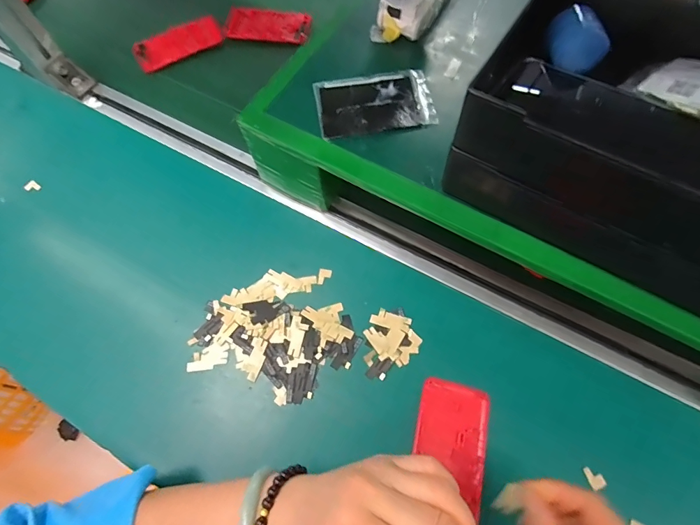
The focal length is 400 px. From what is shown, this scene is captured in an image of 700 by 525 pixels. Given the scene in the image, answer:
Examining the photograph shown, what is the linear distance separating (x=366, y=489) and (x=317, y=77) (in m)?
0.364

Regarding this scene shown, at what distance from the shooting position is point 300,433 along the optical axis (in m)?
0.374

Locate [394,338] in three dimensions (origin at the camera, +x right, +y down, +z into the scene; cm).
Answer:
(4.5, 7.7, 40.3)

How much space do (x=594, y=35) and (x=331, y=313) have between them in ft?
1.048

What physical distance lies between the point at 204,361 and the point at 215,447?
0.081m

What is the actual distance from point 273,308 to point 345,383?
0.107 m

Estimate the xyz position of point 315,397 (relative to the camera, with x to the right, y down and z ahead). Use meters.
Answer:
(-0.034, 0.131, 0.386)

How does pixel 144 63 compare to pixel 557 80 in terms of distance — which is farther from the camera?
pixel 144 63

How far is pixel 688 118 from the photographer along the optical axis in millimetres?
267

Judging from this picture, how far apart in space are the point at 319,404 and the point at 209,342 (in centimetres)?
13.1

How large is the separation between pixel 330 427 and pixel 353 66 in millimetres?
359

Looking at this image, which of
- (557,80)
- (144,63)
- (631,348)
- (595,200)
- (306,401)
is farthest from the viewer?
(144,63)

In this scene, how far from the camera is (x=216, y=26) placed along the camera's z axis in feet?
1.884

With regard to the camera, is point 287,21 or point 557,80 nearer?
point 557,80

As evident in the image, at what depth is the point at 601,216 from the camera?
1.126 ft

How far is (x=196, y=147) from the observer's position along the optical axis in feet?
1.680

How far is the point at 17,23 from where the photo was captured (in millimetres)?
472

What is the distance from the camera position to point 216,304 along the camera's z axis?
0.423m

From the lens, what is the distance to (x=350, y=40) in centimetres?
42.3

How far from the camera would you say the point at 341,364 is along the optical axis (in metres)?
0.395

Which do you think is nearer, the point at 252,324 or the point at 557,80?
the point at 557,80

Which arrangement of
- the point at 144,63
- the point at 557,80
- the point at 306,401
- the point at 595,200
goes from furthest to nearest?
the point at 144,63 → the point at 306,401 → the point at 595,200 → the point at 557,80

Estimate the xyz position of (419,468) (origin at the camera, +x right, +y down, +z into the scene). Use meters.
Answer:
(0.040, 0.118, 0.228)
